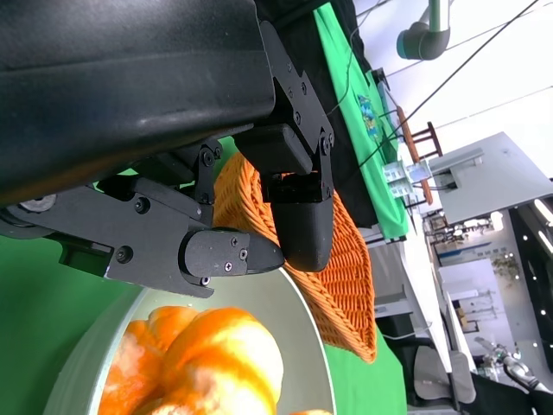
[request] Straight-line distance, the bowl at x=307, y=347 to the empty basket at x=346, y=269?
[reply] 0.274 m
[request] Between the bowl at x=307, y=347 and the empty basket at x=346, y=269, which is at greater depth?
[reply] the empty basket
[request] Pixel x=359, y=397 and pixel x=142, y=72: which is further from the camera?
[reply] pixel x=359, y=397
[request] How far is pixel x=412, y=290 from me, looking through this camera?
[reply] 1.120 m
